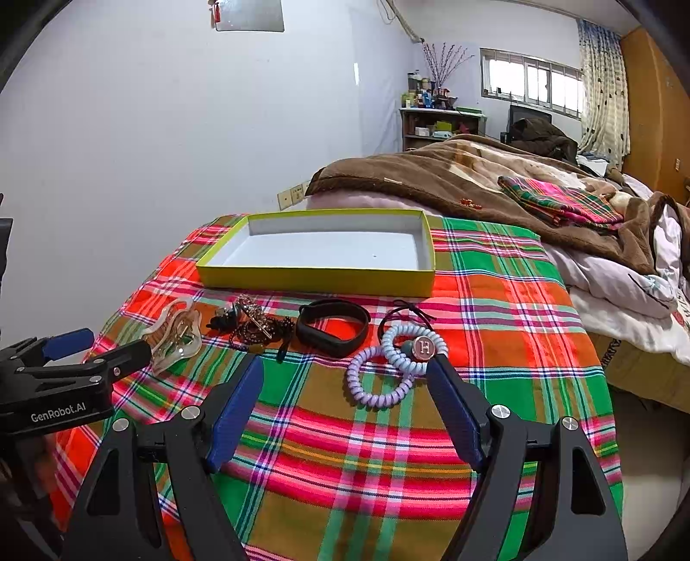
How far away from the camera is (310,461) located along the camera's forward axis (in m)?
0.146

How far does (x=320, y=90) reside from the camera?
3.870 ft

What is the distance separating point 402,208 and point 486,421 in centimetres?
49.0

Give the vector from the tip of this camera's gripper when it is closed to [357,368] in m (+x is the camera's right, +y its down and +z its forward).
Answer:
(0.010, 0.023, 0.068)

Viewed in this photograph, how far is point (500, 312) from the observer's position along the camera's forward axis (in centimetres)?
23.1

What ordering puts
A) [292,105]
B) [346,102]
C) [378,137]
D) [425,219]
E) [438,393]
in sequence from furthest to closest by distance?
1. [378,137]
2. [346,102]
3. [292,105]
4. [425,219]
5. [438,393]

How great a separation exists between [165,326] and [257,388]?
18.3 centimetres

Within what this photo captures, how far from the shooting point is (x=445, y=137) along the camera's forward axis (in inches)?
74.03

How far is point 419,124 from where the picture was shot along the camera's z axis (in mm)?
2004

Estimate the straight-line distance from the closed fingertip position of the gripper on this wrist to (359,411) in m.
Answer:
0.069

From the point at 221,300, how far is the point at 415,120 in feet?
7.939

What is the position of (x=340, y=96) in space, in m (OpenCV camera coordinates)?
(-0.013, -1.185, 1.311)

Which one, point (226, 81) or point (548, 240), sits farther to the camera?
point (226, 81)

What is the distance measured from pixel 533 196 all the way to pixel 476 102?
6.888 feet

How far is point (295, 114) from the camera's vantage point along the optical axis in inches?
44.31

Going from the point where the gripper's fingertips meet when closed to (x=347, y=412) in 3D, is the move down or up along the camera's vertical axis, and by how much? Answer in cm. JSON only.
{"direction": "down", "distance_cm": 5.0}

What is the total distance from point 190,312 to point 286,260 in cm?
14.5

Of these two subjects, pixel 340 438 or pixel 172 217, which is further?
pixel 172 217

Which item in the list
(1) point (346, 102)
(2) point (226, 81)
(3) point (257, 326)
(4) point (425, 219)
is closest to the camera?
(3) point (257, 326)

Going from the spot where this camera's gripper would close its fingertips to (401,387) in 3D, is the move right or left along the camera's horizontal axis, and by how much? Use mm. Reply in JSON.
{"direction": "right", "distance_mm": 41}

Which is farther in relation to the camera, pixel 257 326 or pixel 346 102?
pixel 346 102

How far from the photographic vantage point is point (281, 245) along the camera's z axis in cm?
37.5

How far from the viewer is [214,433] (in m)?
0.065

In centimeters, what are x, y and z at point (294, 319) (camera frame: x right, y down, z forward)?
(-4.7, 2.9, 25.5)

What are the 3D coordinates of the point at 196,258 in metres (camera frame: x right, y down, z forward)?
(-0.231, -0.050, 0.374)

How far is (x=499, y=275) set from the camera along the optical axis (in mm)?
275

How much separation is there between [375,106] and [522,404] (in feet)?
6.761
